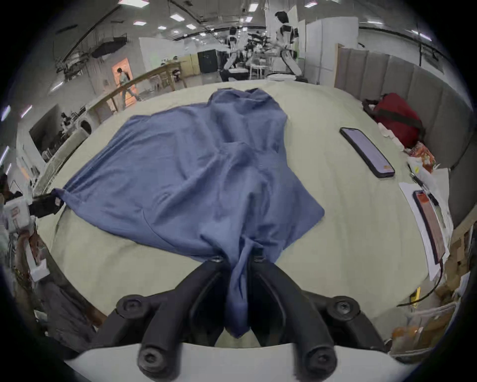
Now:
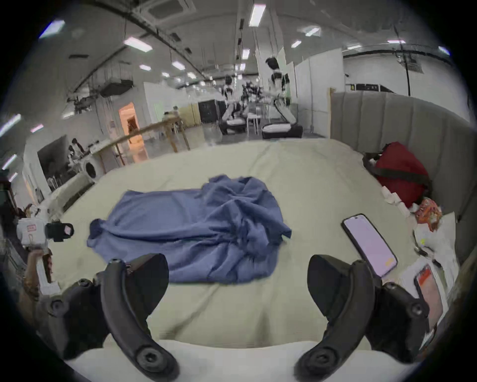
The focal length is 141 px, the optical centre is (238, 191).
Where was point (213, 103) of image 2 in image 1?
[214, 53]
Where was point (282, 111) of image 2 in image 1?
[288, 62]
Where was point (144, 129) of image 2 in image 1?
[141, 77]
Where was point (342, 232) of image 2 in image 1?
[341, 135]
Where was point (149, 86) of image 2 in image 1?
[144, 40]
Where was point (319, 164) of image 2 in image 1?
[321, 97]
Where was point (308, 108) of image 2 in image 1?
[316, 65]
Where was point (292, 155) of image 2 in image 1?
[295, 89]
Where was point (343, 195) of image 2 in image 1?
[341, 117]
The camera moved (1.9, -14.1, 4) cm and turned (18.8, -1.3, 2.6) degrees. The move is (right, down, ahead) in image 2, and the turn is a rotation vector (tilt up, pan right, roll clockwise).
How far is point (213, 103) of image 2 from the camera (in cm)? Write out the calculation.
In image 1: (214, 53)
Lens distortion: too large to triangulate
Depth ≈ 683.9 cm
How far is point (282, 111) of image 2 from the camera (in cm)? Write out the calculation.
In image 1: (288, 62)
Lens distortion: too large to triangulate
Depth ≈ 204.1 cm
